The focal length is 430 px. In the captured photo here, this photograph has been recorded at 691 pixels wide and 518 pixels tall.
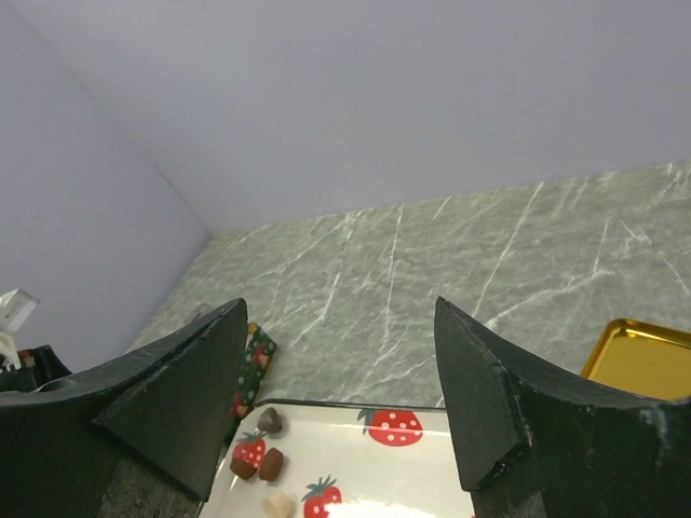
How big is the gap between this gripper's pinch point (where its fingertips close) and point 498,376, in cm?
7.5

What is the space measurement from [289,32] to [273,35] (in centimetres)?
2.8

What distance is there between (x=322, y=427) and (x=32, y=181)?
2.310 ft

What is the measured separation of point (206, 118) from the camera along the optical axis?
82.0cm

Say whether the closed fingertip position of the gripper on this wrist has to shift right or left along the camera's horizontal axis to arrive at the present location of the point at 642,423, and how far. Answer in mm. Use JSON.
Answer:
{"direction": "right", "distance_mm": 35}

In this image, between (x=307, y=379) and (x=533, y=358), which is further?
(x=307, y=379)

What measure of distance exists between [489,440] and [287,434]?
1.626 feet

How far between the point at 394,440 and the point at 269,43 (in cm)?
59.8

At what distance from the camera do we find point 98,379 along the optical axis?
3.06 inches

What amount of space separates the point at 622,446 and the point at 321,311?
0.64m

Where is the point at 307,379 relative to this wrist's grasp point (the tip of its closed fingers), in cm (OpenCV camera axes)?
(-5.9, 15.1, 43.8)

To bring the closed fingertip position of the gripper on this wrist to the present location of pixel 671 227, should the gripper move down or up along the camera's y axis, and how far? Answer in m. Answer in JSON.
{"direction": "up", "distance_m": 0.054}

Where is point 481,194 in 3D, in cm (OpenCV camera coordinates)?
(21.2, -10.3, 70.3)

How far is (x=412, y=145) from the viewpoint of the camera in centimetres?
69.9

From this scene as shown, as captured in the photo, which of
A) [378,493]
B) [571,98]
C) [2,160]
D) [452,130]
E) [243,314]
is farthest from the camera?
[2,160]

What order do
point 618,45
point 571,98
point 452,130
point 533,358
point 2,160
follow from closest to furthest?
point 533,358, point 618,45, point 571,98, point 452,130, point 2,160

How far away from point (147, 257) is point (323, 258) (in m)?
0.44

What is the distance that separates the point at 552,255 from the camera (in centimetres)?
54.8

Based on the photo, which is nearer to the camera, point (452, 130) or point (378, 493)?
point (378, 493)

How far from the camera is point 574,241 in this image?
0.55m

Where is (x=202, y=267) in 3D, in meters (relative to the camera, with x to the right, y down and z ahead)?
(-0.349, 0.024, 0.979)

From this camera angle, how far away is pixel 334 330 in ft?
2.08

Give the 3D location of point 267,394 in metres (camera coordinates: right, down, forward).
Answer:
(-0.123, 0.196, 0.601)

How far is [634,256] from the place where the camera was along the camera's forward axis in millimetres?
492

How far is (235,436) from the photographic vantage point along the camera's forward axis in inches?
21.73

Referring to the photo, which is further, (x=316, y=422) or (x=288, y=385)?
(x=288, y=385)

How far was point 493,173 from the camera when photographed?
2.234 ft
